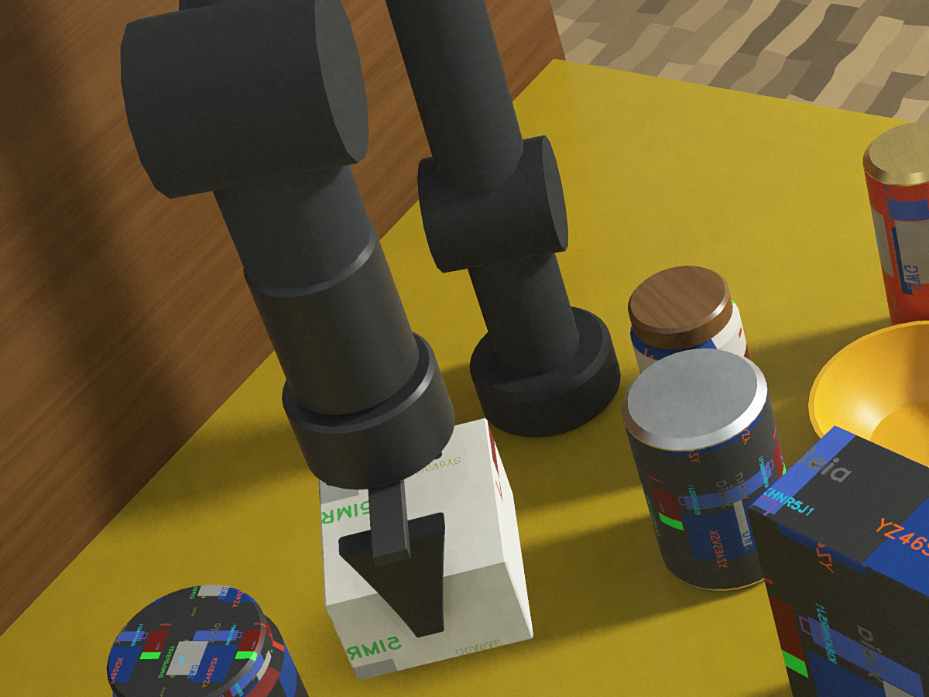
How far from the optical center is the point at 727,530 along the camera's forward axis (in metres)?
1.143

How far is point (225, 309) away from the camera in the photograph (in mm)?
1384

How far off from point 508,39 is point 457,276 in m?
0.205

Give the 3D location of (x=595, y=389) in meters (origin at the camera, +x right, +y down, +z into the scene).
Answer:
(0.075, 0.024, 1.290)

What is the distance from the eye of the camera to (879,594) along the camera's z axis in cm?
95.5

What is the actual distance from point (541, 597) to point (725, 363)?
16.7 centimetres

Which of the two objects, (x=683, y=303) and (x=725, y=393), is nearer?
(x=725, y=393)

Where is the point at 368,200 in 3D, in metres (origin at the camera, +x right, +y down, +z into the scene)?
(-0.063, -0.096, 1.471)

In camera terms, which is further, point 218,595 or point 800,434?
point 800,434

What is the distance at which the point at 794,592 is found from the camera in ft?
3.308

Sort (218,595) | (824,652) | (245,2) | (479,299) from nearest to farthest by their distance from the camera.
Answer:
(245,2) < (824,652) < (218,595) < (479,299)

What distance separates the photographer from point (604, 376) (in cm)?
129.3

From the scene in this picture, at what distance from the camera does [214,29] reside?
76.6 cm

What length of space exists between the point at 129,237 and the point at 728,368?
373 millimetres

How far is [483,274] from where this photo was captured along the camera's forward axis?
4.098 ft

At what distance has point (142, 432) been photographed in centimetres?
134.9

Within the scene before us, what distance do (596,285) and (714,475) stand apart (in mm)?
298

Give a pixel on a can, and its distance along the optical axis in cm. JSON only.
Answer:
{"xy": [704, 461], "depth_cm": 111.3}
